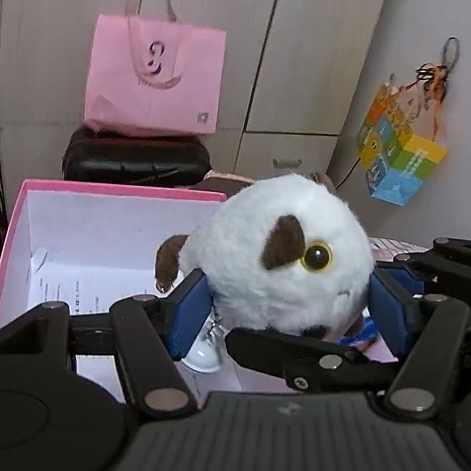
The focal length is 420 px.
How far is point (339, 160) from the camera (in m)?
1.428
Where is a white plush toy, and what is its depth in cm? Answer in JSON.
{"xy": [283, 255], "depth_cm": 14.2}
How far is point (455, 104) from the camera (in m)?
0.943
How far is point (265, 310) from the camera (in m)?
0.144
